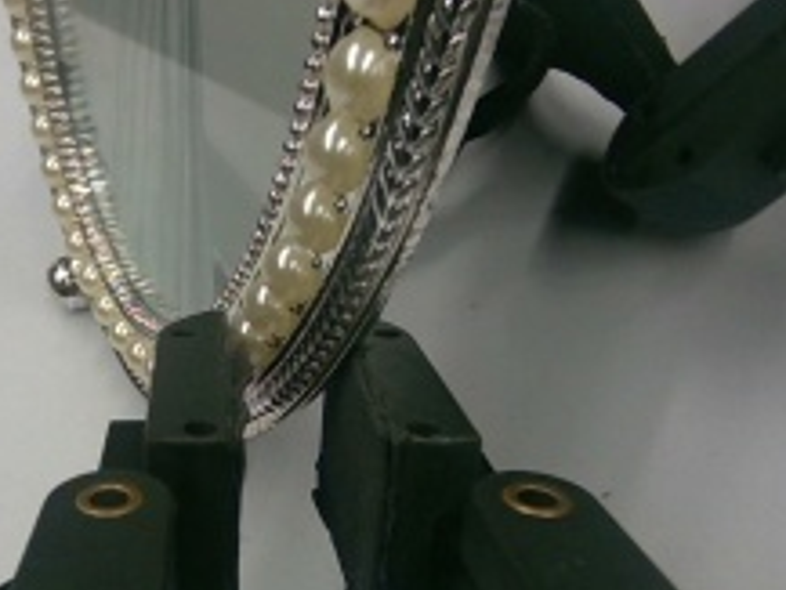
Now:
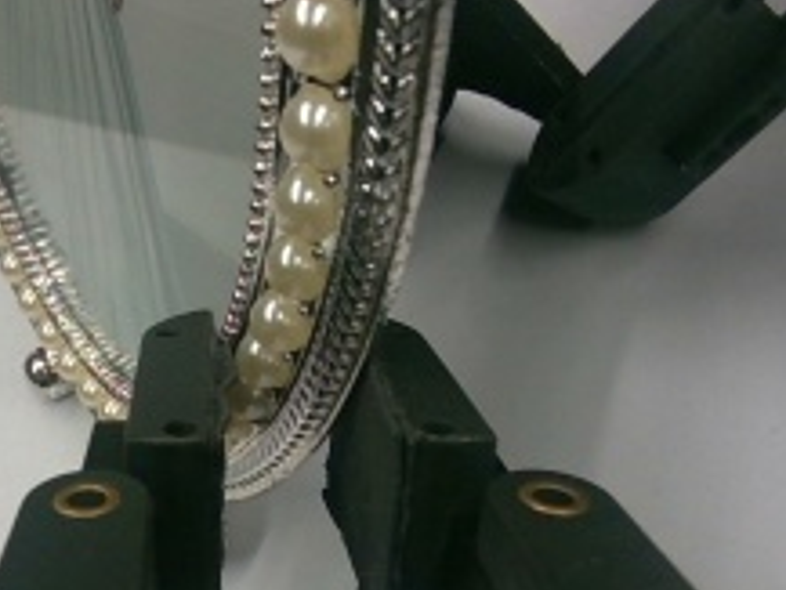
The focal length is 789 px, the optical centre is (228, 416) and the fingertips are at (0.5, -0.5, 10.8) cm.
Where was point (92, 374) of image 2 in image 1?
[109, 292]
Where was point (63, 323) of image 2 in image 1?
[92, 235]
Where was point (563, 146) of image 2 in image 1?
[645, 143]
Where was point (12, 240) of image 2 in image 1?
[58, 142]
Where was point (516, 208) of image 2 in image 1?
[580, 205]
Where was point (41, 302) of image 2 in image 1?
[75, 210]
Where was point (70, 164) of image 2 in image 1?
[126, 74]
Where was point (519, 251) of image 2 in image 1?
[578, 247]
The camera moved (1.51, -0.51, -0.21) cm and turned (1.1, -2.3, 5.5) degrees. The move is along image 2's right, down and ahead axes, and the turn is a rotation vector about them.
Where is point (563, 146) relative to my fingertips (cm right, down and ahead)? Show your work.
Same point in image 1: (645, 143)
Lens distortion: small
Without the rotation = (645, 143) rotated by (-1.1, 2.3, -5.5) degrees = (655, 113)
Parallax in x = 655 - 563 = 92 px
Pixels from centre = 655 - 228 = 427 px
Depth = (focal length × move right - pixels from centre × move ahead) / parallax = (789 × 1.51 - 427 × (-0.21)) / 92 = (1191.39 - (-89.67)) / 92 = 1281.06 / 92 = 13.9 cm
Right of the camera = (x - centre x) × depth / focal length = (563 - 228) × 13.9 / 789 = 5.9 cm
Down from the camera = (y - centre y) × depth / focal length = (146 - 416) × 13.9 / 789 = -4.8 cm
Offset = (right, down, depth) - fingertips = (5.9, -4.8, 13.9) - (0.5, -0.5, 10.8) = (5.4, -4.3, 3.1) cm
Would closing now pinch that exact spot? no
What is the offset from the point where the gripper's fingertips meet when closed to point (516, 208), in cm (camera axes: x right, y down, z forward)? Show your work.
Same point in image 1: (580, 205)
Lens distortion: small
Without the rotation = (580, 205) rotated by (-1.1, 2.3, -5.5) degrees = (595, 183)
Parallax in x = 595 - 516 = 79 px
Pixels from centre = 595 - 228 = 367 px
Depth = (focal length × move right - pixels from centre × move ahead) / parallax = (789 × 1.51 - 367 × (-0.21)) / 79 = (1191.39 - (-77.07)) / 79 = 1268.46 / 79 = 16.1 cm
Right of the camera = (x - centre x) × depth / focal length = (516 - 228) × 16.1 / 789 = 5.9 cm
Down from the camera = (y - centre y) × depth / focal length = (208 - 416) × 16.1 / 789 = -4.2 cm
Offset = (right, down, depth) - fingertips = (5.9, -4.2, 16.1) - (0.5, -0.5, 10.8) = (5.4, -3.7, 5.3) cm
Would closing now pinch that exact spot? no
